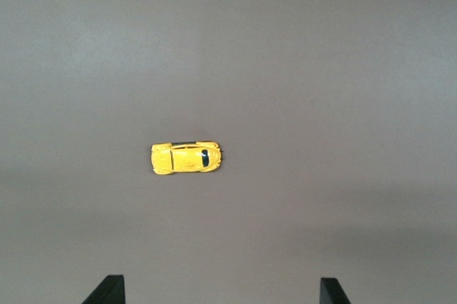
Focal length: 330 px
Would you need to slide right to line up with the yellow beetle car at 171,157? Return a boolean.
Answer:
False
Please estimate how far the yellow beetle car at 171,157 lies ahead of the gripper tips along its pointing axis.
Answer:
About 0.335 meters.
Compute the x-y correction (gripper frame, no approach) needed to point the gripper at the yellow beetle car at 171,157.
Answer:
0.098 meters to the left / 0.030 meters up.
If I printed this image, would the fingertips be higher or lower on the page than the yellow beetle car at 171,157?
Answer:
Lower.
